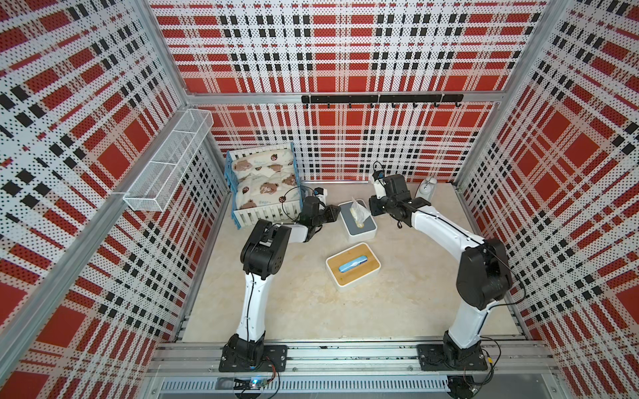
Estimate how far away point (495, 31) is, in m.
0.770
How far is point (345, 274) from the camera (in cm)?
87.1
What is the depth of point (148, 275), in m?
0.745
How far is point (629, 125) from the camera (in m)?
0.553
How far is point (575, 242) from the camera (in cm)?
67.4
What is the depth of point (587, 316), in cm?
64.6
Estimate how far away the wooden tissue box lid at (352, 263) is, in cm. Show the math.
Opposite edges: (331, 273), (373, 253)
Actual size: about 17.6 cm
Size in pixels = sqrt((373 - 331)^2 + (273 - 253)^2) = 47 px
Focal length: about 240 px
Distance from the camera = focal length * actual size / size in pixels = 240 * 17.6 / 47 = 89.9 cm
